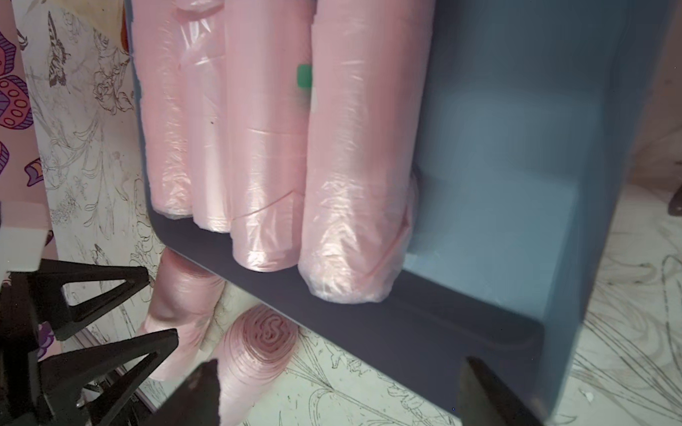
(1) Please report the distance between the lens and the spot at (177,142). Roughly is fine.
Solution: 21 centimeters from the camera.
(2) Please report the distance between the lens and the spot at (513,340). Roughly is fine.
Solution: 16 centimeters from the camera.
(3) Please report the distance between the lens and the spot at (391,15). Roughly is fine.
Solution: 12 centimeters from the camera.
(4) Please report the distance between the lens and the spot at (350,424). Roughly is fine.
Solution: 24 centimeters from the camera.
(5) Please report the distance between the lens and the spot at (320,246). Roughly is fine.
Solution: 15 centimeters from the camera.
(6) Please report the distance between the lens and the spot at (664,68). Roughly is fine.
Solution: 11 centimeters from the camera.
